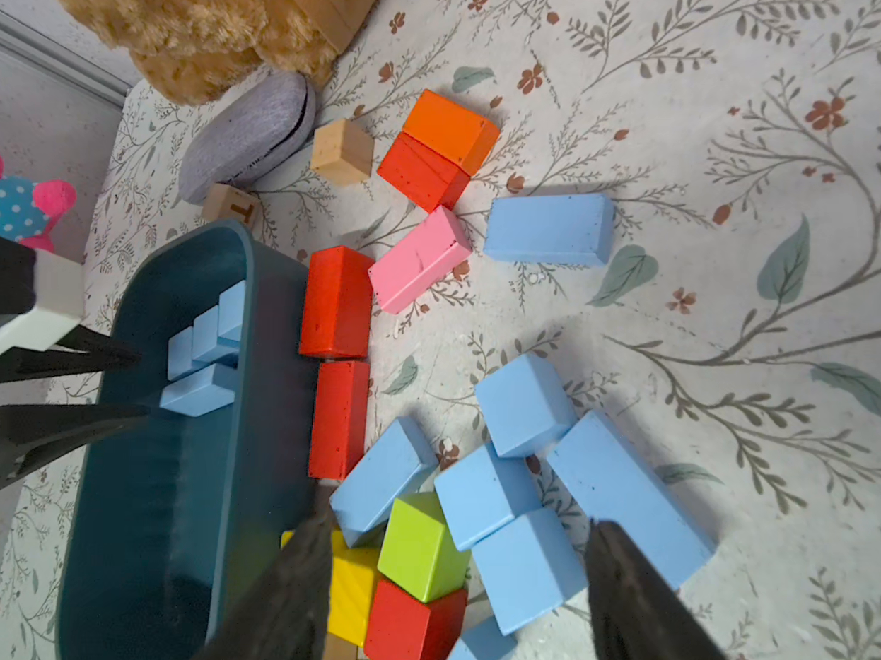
With the light-blue block seen at (622, 493) as reference, answer right or left: where is the green cube seen at (424, 564) in the image?
Options: right | left

left

In which horizontal direction in the image should the gripper be moved to line up with the blue cube seen at (528, 561)?
Options: right | left

right

in the photo, which way should the gripper shift sideways to get out of the way of the blue block seen at (523, 399)?
Options: left | right

left

